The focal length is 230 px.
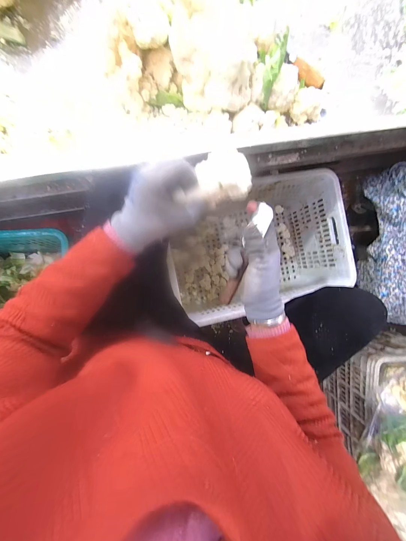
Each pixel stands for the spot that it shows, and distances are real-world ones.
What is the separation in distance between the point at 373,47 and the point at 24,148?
34.37 inches

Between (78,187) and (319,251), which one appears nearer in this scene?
(78,187)

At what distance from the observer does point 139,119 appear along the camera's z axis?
1.545 feet

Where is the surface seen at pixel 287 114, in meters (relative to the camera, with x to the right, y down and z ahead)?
(0.191, -0.355, 0.516)

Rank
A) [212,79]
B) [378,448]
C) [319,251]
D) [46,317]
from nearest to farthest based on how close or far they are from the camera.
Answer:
[46,317]
[212,79]
[378,448]
[319,251]

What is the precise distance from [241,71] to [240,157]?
0.816 feet

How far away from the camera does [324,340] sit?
42.7cm

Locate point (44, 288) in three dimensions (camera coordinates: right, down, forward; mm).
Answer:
(-193, 22, 276)

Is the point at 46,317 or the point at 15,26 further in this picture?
the point at 15,26

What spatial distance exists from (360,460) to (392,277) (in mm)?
476

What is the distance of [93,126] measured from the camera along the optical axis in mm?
454

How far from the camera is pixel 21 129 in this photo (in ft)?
1.460

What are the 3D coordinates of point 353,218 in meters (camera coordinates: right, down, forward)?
(0.573, -0.199, 0.863)

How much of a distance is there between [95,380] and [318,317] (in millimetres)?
407

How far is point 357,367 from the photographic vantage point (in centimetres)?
72.4

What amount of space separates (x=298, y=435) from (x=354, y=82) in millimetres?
788

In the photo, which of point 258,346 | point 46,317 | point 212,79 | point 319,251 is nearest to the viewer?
point 46,317

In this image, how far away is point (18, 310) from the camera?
0.888 feet

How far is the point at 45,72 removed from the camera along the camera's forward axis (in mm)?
464

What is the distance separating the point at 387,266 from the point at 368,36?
0.598 meters

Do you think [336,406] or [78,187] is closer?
[78,187]

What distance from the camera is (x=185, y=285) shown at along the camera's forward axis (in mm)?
830

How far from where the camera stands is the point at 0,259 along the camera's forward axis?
0.700 m
